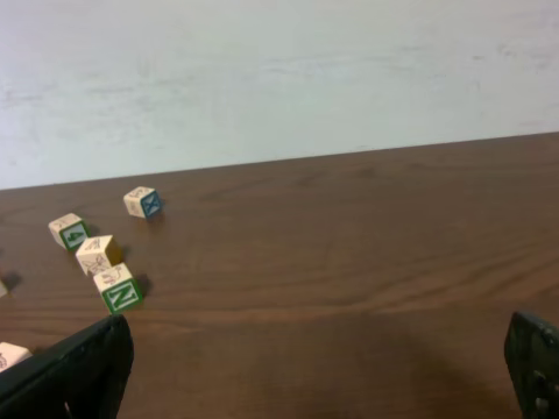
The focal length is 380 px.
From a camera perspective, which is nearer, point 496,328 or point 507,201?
point 496,328

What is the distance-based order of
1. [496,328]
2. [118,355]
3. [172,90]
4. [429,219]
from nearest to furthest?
1. [118,355]
2. [496,328]
3. [429,219]
4. [172,90]

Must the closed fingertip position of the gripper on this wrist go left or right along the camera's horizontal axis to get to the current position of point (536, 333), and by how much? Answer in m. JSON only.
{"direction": "right", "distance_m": 0.049}

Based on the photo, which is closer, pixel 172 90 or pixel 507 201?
pixel 507 201

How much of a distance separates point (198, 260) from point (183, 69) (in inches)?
11.48

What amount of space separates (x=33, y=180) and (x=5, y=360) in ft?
1.452

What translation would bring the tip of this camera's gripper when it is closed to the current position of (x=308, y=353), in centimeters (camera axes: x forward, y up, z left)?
(19.6, -7.6, -1.5)

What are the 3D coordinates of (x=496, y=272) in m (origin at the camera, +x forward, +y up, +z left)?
(0.329, -0.058, -0.199)

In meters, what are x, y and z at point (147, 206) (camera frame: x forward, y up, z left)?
(0.507, 0.004, 0.170)

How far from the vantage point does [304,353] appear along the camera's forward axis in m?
0.291

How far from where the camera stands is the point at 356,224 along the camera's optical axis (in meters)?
0.432

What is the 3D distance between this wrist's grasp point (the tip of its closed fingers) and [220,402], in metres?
0.206

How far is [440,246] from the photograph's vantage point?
1.226ft

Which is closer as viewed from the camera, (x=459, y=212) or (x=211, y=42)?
(x=459, y=212)

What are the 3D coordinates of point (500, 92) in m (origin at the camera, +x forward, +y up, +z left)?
(0.543, 0.178, -0.335)

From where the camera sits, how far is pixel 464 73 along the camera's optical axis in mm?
532

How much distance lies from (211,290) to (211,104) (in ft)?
1.026

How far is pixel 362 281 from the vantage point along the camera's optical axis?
34.8 centimetres

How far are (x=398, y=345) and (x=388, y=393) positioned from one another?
0.139 feet

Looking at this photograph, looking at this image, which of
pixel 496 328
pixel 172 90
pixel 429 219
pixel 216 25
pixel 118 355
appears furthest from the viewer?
pixel 172 90

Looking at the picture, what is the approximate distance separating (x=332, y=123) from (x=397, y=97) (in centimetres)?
10.5

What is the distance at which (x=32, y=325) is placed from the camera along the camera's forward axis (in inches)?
14.45

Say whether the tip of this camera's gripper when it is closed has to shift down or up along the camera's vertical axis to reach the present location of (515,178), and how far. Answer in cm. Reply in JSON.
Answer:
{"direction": "up", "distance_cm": 7.5}

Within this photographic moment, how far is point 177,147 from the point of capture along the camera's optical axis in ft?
1.999

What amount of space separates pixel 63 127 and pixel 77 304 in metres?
0.337

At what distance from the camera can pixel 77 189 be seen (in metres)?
0.628

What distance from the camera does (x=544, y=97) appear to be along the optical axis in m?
0.543
